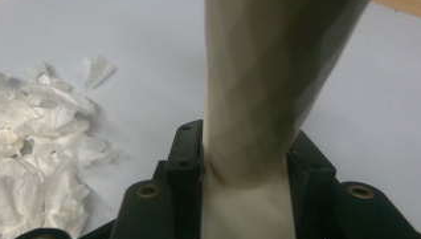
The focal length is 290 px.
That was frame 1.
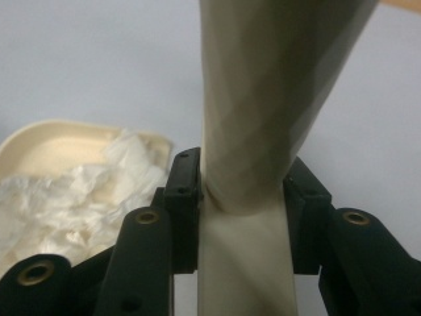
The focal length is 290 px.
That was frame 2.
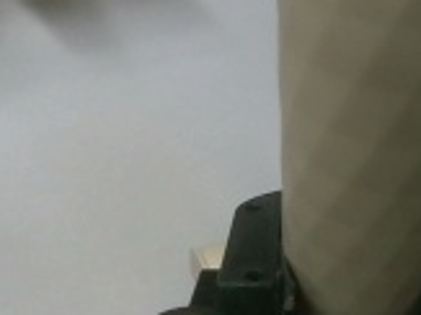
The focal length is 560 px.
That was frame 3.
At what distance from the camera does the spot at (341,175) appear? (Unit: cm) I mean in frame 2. 19.2 centimeters
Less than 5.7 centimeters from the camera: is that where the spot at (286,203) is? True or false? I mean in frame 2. False
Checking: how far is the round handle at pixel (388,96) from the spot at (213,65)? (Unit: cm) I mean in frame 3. 33.8 centimeters
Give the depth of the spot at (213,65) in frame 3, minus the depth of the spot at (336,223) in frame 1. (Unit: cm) 32.4 centimeters
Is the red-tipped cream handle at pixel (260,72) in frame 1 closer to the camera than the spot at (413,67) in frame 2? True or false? True
